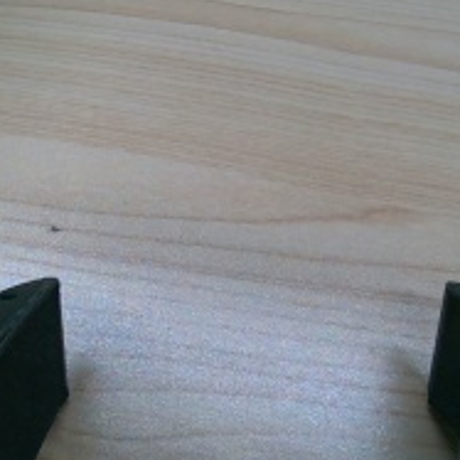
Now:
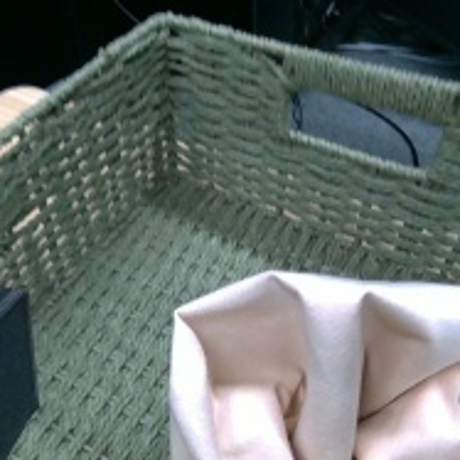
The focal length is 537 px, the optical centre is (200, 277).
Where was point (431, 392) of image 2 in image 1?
out of view
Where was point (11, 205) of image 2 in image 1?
out of view
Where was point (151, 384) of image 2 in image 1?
out of view
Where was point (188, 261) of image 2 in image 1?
out of view
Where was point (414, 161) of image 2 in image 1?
out of view
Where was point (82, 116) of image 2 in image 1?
out of view
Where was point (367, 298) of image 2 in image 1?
out of view
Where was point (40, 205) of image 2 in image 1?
out of view
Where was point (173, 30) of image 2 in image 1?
out of view
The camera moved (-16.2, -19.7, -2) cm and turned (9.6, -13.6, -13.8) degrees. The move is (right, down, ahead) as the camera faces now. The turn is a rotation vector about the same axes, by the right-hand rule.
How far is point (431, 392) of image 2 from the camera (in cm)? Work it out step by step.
In image 1: out of view, so can't triangulate
Estimated depth ≈ 18.1 cm
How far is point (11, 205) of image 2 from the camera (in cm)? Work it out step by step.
In image 1: out of view, so can't triangulate
Estimated depth ≈ 25.0 cm
